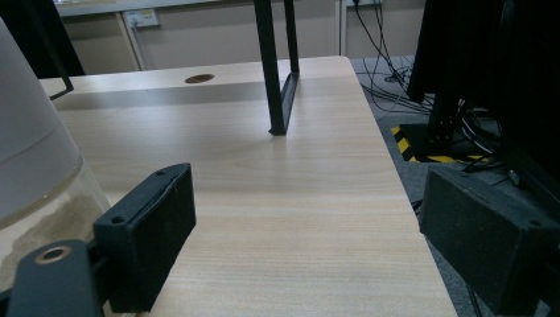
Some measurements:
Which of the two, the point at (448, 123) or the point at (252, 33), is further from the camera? The point at (252, 33)
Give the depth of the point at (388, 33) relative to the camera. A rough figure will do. About 1.4m
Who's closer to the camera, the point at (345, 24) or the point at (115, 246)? The point at (115, 246)
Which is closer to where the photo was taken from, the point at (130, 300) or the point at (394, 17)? The point at (130, 300)
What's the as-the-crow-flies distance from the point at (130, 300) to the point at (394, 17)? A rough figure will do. About 1.6m
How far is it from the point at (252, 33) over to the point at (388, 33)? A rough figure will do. About 0.7m
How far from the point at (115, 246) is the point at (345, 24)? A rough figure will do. About 1.6m
